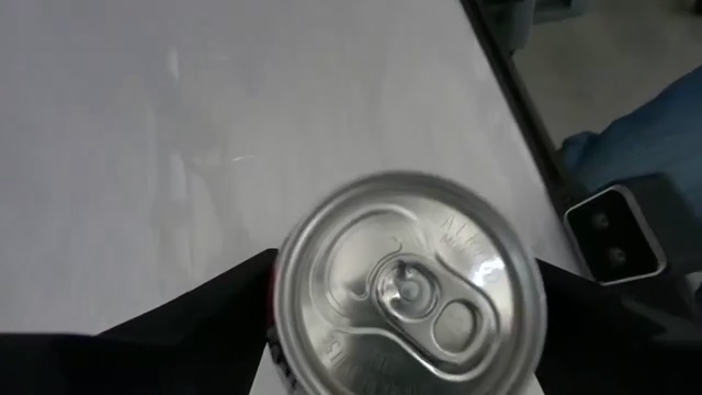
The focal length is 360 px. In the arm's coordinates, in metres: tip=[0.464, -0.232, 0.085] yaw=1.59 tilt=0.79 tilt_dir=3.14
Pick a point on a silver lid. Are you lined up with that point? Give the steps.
Silver lid: at (407, 288)
Where the gripper would land if it went straight down: (387, 263)
Error right in the picture: about 0.001 m
Error up in the picture: about -0.015 m
Picture right, in the arm's axes = (cos(yaw), sin(yaw)) = (cos(1.59), sin(1.59)) = (-0.019, 1.000)
Picture up, in the arm's axes = (-sin(yaw), cos(yaw)) = (-1.000, -0.019)
Move = error right * picture right + error up * picture up = 0.001 * (-0.019, 1.000) + (-0.015) * (-1.000, -0.019) = (0.015, 0.001) m
Goal = tip + move = (0.464, -0.232) + (0.015, 0.001) = (0.479, -0.231) m
Length of the move = sqrt(0.015^2 + 0.001^2) = 0.015 m
Lined up (within 0.02 m)? 0.015 < 0.02, so yes
